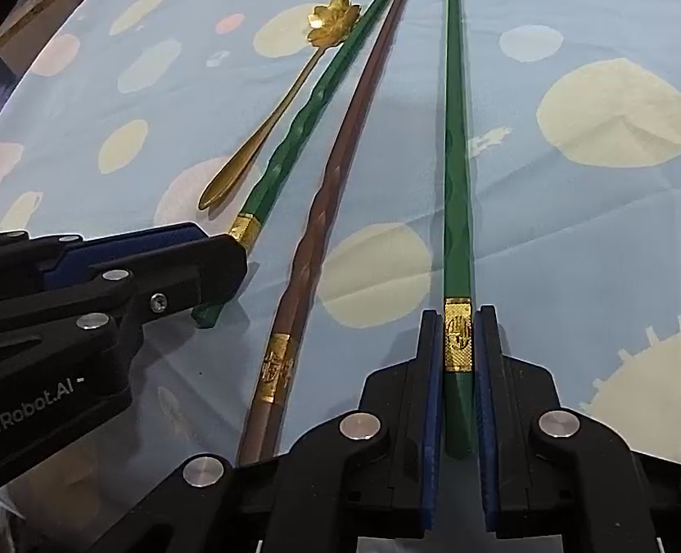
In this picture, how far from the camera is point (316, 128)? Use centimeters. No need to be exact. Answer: The depth is 19 centimeters.
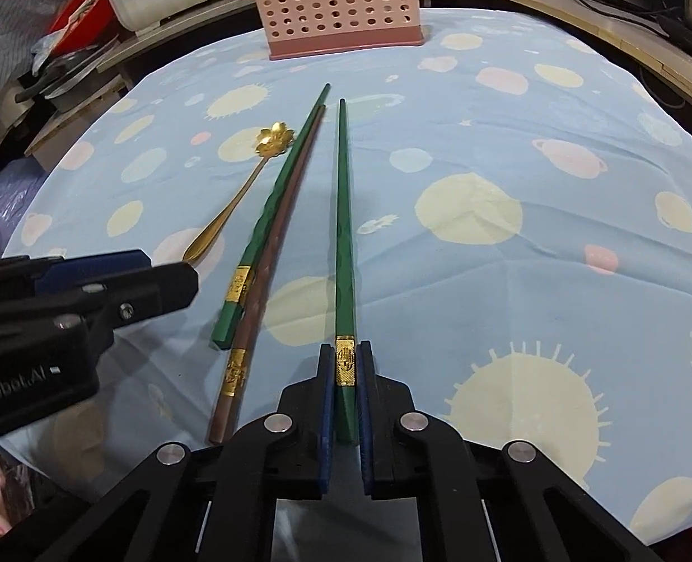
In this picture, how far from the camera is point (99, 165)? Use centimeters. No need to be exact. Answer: The depth is 28 centimeters.
